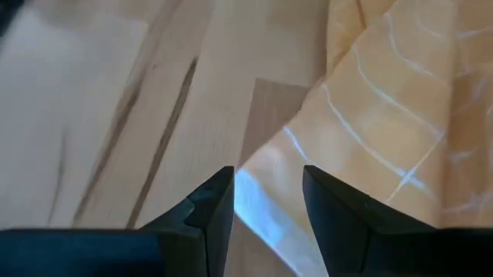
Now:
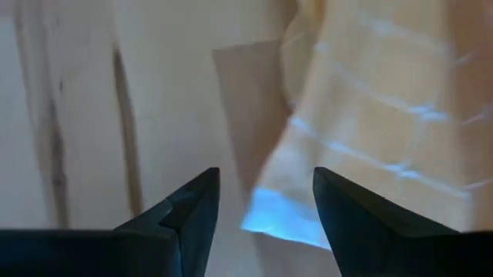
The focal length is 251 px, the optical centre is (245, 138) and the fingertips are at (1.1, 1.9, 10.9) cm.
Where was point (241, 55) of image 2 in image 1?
[275, 91]
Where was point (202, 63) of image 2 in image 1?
[245, 85]
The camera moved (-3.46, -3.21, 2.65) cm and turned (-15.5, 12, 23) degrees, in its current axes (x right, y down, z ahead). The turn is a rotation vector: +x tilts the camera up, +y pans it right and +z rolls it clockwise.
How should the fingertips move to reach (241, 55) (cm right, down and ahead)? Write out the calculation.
Same point in image 1: (275, 91)
Lens distortion: small
Without the rotation = (275, 91) rotated by (15.5, -12, -23) degrees = (186, 18)
Parallax in x = 186 - 241 = -55 px
Pixels from centre = 186 - 245 = -59 px
Depth = (focal length * move right - pixels from centre * move ahead) / parallax = (251 * (-3.46) - (-59) * 2.65) / (-55) = (-868.46 - (-156.35)) / (-55) = -712.11 / (-55) = 12.9 cm
Right of the camera = (x - centre x) * depth / focal length = (241 - 245) * 12.9 / 251 = -0.2 cm
Down from the camera = (y - centre y) * depth / focal length = (55 - 138) * 12.9 / 251 = -4.3 cm
From the fingertips = (right, down, depth) - fingertips = (-0.2, -4.3, 12.9) - (1.1, 1.9, 10.9) = (-1.3, -6.2, 2.0) cm
Between the fingers? no
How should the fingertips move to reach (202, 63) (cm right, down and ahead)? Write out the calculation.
Same point in image 1: (245, 85)
Lens distortion: small
Without the rotation = (245, 85) rotated by (15.5, -12, -23) degrees = (151, 23)
Parallax in x = 151 - 202 = -51 px
Pixels from centre = 151 - 245 = -94 px
Depth = (focal length * move right - pixels from centre * move ahead) / parallax = (251 * (-3.46) - (-94) * 2.65) / (-51) = (-868.46 - (-249.1)) / (-51) = -619.36 / (-51) = 12.1 cm
Right of the camera = (x - centre x) * depth / focal length = (202 - 245) * 12.1 / 251 = -2.1 cm
Down from the camera = (y - centre y) * depth / focal length = (63 - 138) * 12.1 / 251 = -3.6 cm
From the fingertips = (right, down, depth) - fingertips = (-2.1, -3.6, 12.1) - (1.1, 1.9, 10.9) = (-3.2, -5.5, 1.2) cm
Between the fingers? no
